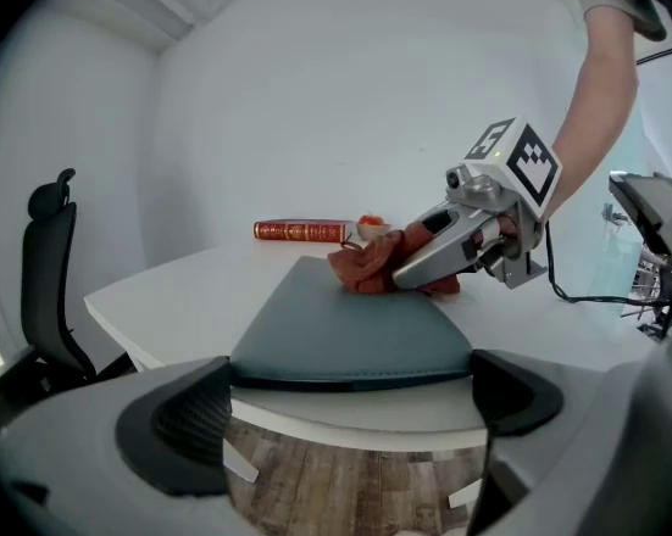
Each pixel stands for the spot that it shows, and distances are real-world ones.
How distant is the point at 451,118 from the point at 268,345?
830mm

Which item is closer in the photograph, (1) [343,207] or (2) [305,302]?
(2) [305,302]

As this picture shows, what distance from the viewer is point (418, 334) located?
11.5cm

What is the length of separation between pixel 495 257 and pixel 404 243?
10.2 centimetres

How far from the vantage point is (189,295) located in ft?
0.66

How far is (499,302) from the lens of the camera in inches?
7.12

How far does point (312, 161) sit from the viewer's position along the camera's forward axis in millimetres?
625

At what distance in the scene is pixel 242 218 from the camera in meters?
0.74

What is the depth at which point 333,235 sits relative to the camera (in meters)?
0.50

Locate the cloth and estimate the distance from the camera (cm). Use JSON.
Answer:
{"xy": [368, 260], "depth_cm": 15.8}

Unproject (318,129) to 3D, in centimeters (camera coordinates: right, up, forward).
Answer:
(-7.0, 50.7, 58.6)

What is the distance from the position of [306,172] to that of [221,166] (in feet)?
1.35

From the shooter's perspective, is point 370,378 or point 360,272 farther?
point 360,272

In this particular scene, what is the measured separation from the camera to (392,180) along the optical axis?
0.59 meters

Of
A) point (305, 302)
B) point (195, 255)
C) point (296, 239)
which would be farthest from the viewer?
point (296, 239)

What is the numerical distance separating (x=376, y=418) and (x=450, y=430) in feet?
0.13

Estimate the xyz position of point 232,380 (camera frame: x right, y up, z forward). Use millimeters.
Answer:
(-64, -68, 95)

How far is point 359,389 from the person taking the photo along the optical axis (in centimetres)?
9.7
